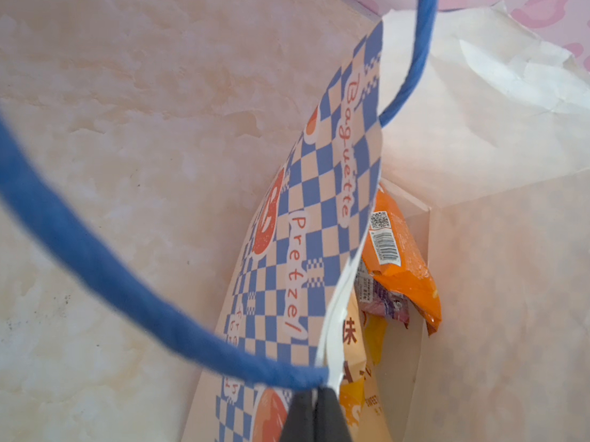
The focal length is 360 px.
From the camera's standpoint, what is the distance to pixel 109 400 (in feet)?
0.996

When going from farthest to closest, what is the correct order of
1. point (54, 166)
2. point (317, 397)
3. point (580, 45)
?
point (580, 45), point (54, 166), point (317, 397)

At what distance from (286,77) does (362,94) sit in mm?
330

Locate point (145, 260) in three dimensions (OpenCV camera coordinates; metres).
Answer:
(-0.133, 0.033, 0.329)

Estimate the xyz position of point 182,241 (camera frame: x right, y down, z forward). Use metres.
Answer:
(-0.105, 0.017, 0.345)

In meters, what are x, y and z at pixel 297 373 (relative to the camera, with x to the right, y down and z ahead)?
(0.001, 0.038, 0.098)

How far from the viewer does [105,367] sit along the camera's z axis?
0.306 meters

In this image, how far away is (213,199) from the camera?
1.189 ft

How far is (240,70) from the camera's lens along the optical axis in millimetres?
397

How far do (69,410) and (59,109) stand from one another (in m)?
0.233

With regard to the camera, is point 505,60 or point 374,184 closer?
point 374,184

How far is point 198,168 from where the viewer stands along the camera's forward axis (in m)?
0.361

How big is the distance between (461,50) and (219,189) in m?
0.258

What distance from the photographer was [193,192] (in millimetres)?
356

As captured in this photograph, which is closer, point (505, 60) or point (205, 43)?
point (505, 60)

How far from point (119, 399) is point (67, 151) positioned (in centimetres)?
20.0

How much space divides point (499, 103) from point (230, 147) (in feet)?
0.854

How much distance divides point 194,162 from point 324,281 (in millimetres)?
281

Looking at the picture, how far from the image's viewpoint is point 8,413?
10.97 inches

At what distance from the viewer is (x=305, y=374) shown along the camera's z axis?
98mm

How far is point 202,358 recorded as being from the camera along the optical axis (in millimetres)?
97

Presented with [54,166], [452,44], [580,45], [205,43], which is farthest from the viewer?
[580,45]

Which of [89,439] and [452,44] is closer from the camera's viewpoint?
[452,44]
